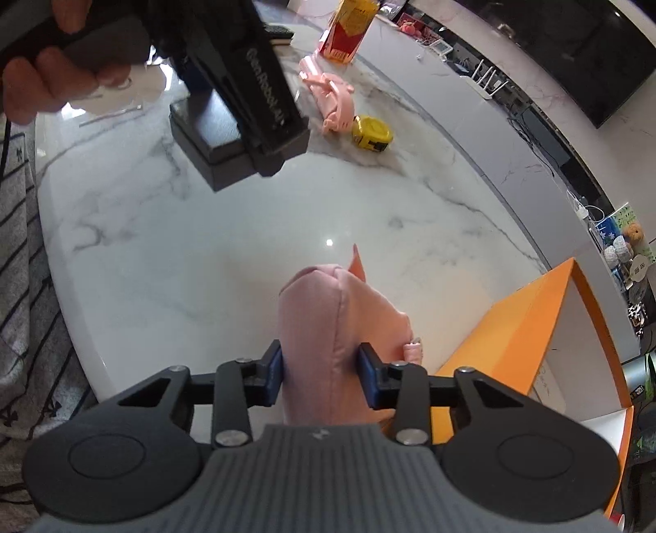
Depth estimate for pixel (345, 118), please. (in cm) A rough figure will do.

~32 cm.

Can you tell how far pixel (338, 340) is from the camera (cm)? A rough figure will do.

~12 cm.

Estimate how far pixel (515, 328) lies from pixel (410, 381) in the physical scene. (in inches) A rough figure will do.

~6 in.

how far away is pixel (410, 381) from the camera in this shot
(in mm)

~83 mm.

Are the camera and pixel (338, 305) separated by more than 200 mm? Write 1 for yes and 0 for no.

0

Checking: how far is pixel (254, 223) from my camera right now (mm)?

~245 mm.

